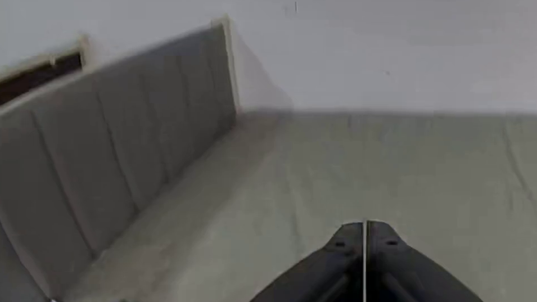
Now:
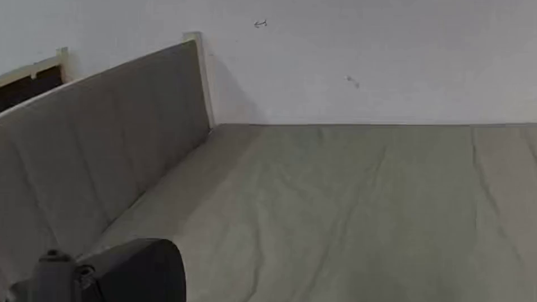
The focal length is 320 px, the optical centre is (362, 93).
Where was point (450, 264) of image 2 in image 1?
[490, 251]
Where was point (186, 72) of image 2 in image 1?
[214, 56]
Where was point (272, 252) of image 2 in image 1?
[311, 240]
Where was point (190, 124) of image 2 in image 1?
[218, 110]
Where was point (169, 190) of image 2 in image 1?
[197, 178]
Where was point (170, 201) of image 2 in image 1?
[199, 188]
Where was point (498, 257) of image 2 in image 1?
[536, 244]
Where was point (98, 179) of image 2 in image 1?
[125, 166]
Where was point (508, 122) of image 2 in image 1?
[535, 113]
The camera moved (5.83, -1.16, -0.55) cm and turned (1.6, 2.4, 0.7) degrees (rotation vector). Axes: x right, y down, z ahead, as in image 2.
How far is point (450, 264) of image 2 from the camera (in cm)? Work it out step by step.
Match in image 1: (490, 251)
Lens distortion: too large to triangulate
Depth ≈ 54.0 cm
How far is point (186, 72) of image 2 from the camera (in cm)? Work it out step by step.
Match in image 1: (214, 56)
Lens distortion: too large to triangulate
Depth ≈ 102.2 cm
